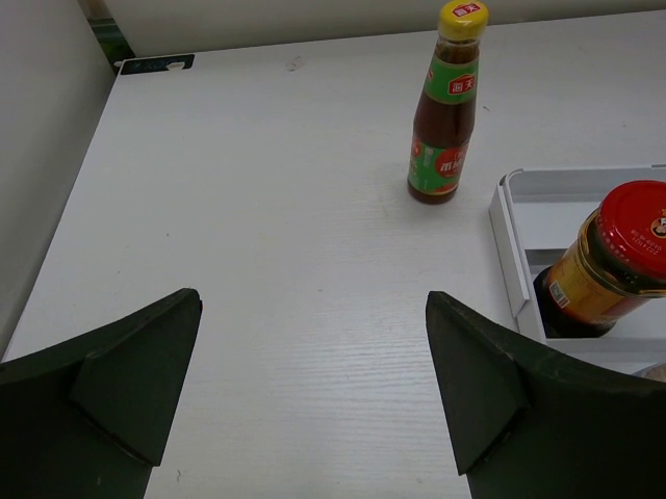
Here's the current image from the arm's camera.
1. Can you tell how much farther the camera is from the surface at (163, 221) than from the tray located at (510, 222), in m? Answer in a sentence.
The additional distance from the camera to the surface at (163, 221), beyond the tray located at (510, 222), is 0.09 metres.
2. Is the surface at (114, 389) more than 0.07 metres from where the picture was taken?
yes
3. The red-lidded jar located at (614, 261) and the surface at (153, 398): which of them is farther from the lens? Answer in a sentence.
Looking at the red-lidded jar located at (614, 261) and the surface at (153, 398), the one further back is the red-lidded jar located at (614, 261).
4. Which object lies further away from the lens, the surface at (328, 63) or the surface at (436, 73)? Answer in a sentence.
Looking at the surface at (328, 63) and the surface at (436, 73), the one further back is the surface at (328, 63).
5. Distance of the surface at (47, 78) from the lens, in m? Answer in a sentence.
In this image, the depth of the surface at (47, 78) is roughly 0.51 metres.
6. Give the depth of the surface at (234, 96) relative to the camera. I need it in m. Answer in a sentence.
The surface at (234, 96) appears at a camera distance of 0.55 metres.
